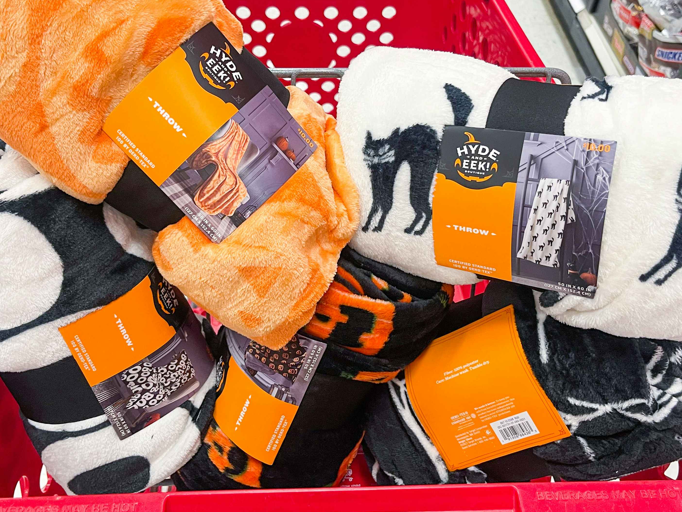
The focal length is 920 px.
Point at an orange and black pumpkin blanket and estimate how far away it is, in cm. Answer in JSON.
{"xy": [341, 383], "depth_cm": 77.4}
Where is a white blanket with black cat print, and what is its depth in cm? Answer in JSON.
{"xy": [663, 204], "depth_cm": 61.0}
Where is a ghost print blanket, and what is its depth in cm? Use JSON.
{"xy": [22, 302], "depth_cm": 69.0}
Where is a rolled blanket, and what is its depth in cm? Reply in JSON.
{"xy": [646, 178], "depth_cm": 61.1}
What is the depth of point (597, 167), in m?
0.62
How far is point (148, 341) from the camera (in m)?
0.75
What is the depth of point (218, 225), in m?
0.67
